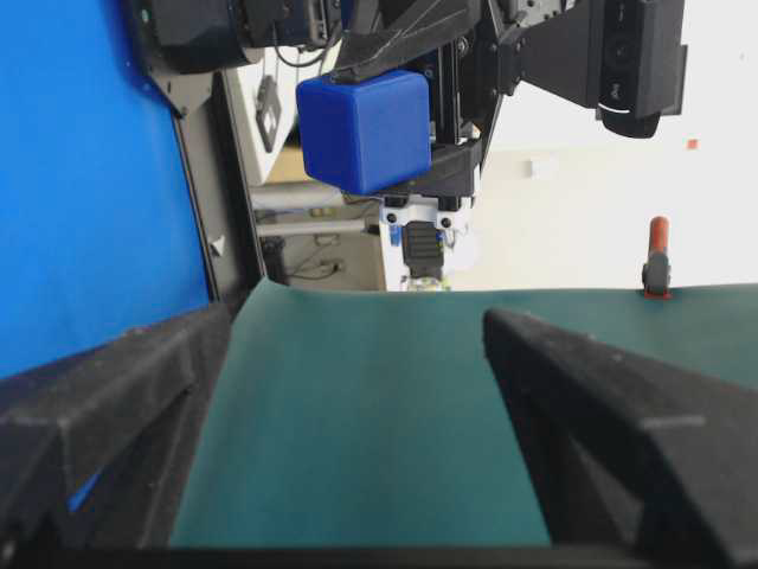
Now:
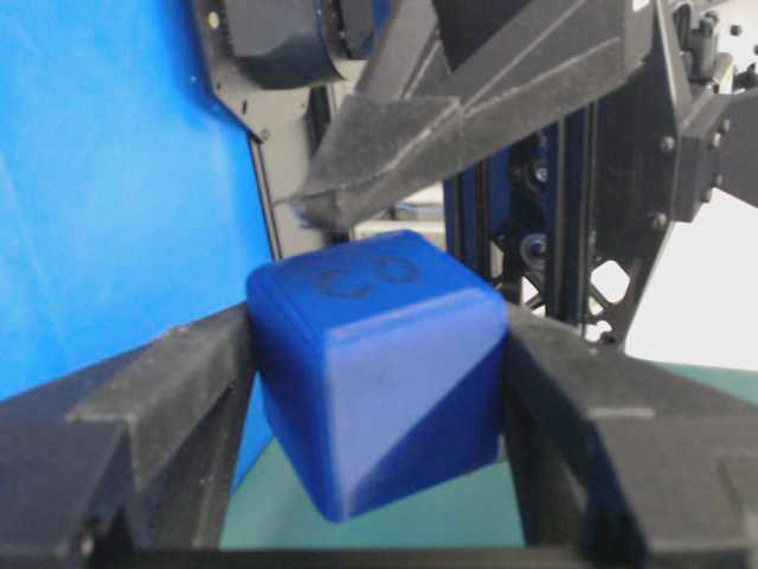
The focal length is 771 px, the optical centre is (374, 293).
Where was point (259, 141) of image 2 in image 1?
[180, 117]
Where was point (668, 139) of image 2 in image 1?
[493, 45]
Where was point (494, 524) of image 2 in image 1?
[395, 411]
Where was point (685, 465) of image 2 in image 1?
on the gripper
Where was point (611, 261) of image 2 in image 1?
[470, 122]
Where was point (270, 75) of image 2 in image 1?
[189, 61]
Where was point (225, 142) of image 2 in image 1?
[154, 118]
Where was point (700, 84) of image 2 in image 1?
[509, 24]
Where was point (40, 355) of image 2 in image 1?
[41, 273]
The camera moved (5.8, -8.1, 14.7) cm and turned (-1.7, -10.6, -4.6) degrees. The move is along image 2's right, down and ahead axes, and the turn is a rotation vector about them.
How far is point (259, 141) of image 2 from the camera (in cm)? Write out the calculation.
Same point in image 1: (180, 117)
Lens distortion: small
With the camera's turn undone = (180, 117) rotated by (1.7, 10.6, 4.6) degrees = (341, 89)
Shift in x = 341 - 259 = 82 px
Pixels from centre = 341 - 374 = -33 px
Depth = (focal length * move right - pixels from centre * move ahead) / shift = (771 * 5.8 - (-33) * 14.7) / 82 = (4471.8 - (-485.1)) / 82 = 4956.9 / 82 = 60.4 cm
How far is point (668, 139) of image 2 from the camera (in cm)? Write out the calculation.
Same point in image 1: (493, 45)
Lens distortion: small
With the camera's turn undone = (493, 45) rotated by (1.7, 10.6, 4.6) degrees = (669, 23)
Shift in y = 23 - 139 = -116 px
Pixels from centre = 23 - 293 = -270 px
Depth = (focal length * move down - pixels from centre * move ahead) / shift = (771 * (-8.1) - (-270) * 14.7) / (-116) = (-6245.1 - (-3969)) / (-116) = -2276.1 / (-116) = 19.6 cm
